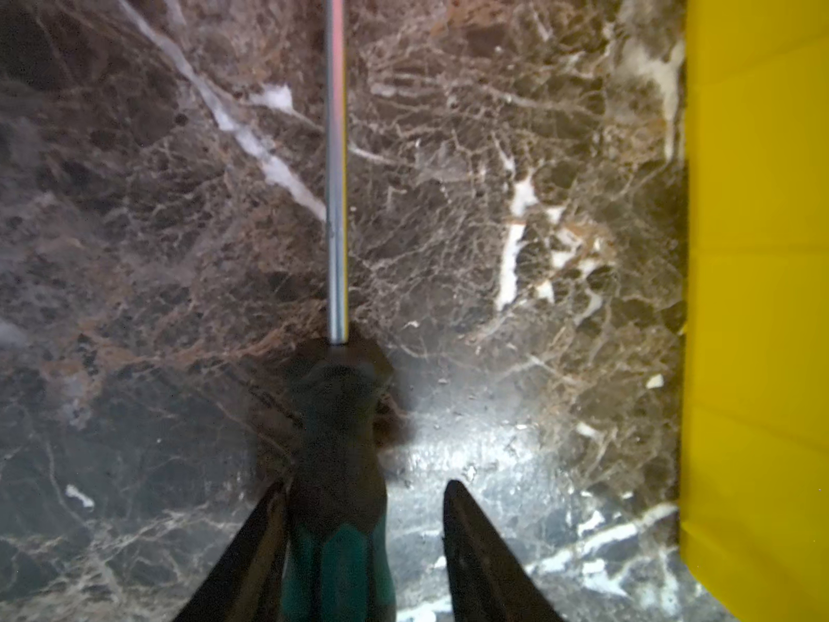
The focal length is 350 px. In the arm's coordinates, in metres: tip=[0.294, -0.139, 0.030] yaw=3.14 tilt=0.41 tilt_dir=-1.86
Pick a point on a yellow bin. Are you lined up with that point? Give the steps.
Yellow bin: pixel (780, 269)
Where the gripper would land: (368, 501)
Gap right in the image ≈ 0.107 m
Gap up in the image ≈ 0.059 m
Image right, in the arm's axes = (cos(yaw), sin(yaw)) = (cos(3.14), sin(3.14)) = (-1.000, 0.002)
Image up, in the arm's axes = (-sin(yaw), cos(yaw)) = (-0.002, -1.000)
Move = gap right × image right + gap up × image up = 0.107 × (-1.000, 0.002) + 0.059 × (-0.002, -1.000) = (-0.107, -0.059) m
Goal = tip + move = (0.294, -0.139) + (-0.107, -0.059) = (0.187, -0.198) m
Distance to move = √((-0.107)² + (-0.059)²) = 0.122 m
Lined up (within 0.02 m)? 0.122 ≥ 0.02, so no
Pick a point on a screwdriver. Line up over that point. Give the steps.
Screwdriver: pixel (333, 484)
Where the gripper would land: (368, 501)
Gap right in the image ≈ -0.009 m
Gap up in the image ≈ 0.008 m
Image right, in the arm's axes = (cos(yaw), sin(yaw)) = (cos(3.14), sin(3.14)) = (-1.000, 0.002)
Image up, in the arm's axes = (-sin(yaw), cos(yaw)) = (-0.002, -1.000)
Move = gap right × image right + gap up × image up = -0.009 × (-1.000, 0.002) + 0.008 × (-0.002, -1.000) = (0.009, -0.008) m
Goal = tip + move = (0.294, -0.139) + (0.009, -0.008) = (0.303, -0.147) m
Distance to move = √(0.009² + (-0.008)²) = 0.012 m
Lined up already (within 0.02 m)? 0.012 < 0.02, so yes
